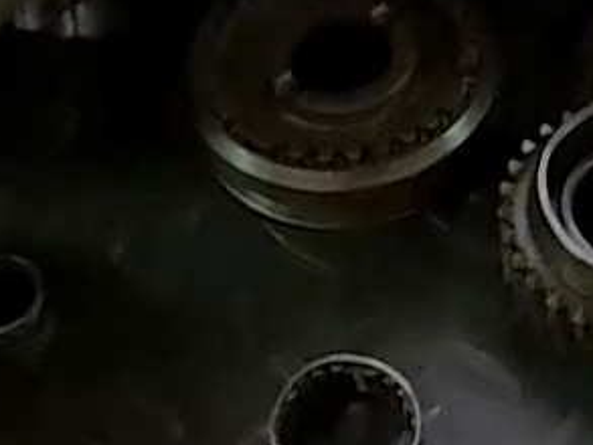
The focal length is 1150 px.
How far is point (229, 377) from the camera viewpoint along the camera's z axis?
0.904 feet

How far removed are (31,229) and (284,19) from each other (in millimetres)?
86

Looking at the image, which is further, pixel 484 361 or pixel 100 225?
pixel 100 225

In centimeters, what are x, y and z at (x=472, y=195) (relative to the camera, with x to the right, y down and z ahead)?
(4.5, -0.7, 29.4)

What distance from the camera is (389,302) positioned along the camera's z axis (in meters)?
0.281

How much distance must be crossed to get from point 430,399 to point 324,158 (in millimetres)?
63

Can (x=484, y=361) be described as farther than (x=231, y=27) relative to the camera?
No

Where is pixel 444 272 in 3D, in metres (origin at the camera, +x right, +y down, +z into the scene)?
(0.037, 0.012, 0.284)

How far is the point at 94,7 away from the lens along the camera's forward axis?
13.56 inches

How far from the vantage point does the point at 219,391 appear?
27.4 centimetres

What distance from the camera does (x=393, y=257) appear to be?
288mm

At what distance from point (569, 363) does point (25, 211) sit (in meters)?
0.146

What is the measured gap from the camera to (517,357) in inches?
10.60

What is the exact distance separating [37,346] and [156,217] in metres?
0.046

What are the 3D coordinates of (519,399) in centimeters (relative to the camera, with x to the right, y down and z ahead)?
(5.2, 4.1, 26.4)

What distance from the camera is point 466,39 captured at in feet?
0.968

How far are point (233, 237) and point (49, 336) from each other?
0.051 metres

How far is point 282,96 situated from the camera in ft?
0.973

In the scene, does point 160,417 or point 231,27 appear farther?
point 231,27

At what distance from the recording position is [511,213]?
0.269 meters

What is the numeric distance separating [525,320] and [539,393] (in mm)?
18
